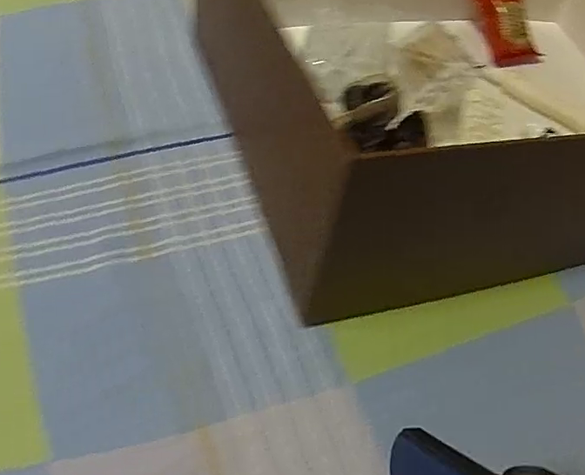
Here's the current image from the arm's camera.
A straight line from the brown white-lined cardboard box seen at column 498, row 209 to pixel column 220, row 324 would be 5 inches long.
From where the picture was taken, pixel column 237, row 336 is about 12 inches away.
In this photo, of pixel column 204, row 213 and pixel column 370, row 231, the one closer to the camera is pixel column 370, row 231.
